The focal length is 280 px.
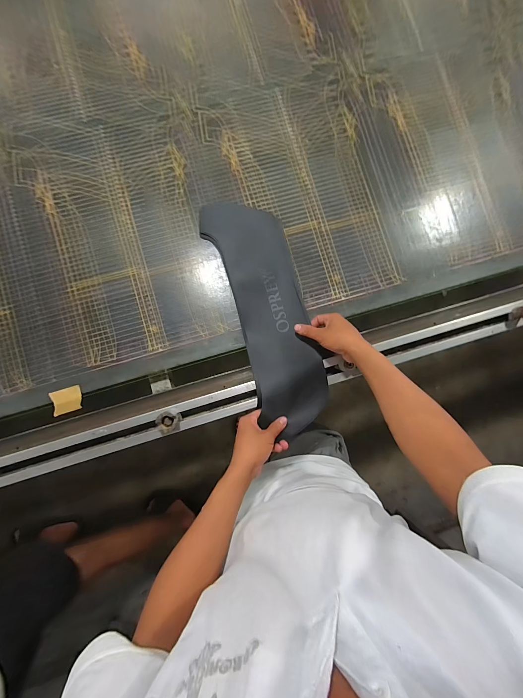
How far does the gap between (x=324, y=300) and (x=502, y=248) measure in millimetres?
421

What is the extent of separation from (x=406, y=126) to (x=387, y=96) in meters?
0.08

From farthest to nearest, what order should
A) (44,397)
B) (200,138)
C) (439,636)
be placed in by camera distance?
(200,138)
(44,397)
(439,636)

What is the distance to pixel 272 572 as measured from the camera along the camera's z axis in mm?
280

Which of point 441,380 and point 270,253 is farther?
point 441,380

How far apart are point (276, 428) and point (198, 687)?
0.33m

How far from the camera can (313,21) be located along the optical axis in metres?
0.64

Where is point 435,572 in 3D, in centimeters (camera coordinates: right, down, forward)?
(13.6, 17.3, 21.6)

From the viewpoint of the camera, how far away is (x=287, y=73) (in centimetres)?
62.9

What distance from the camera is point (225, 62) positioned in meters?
0.62

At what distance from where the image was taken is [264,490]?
50.4cm

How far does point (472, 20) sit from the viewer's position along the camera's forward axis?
25.66 inches

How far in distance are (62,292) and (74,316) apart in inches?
2.20

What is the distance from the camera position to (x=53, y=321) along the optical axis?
21.96 inches

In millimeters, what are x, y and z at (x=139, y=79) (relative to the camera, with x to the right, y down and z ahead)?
(-267, -591, 611)

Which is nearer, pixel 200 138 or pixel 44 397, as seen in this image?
pixel 44 397

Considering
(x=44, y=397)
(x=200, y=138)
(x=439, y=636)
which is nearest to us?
(x=439, y=636)

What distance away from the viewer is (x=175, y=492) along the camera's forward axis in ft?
4.03

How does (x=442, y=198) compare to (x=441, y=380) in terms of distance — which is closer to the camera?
(x=442, y=198)

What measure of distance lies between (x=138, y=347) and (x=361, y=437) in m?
1.16

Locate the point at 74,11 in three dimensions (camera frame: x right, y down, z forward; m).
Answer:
(-0.417, -0.753, 0.622)

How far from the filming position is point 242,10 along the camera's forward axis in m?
0.63

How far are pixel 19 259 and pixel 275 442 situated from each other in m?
0.63
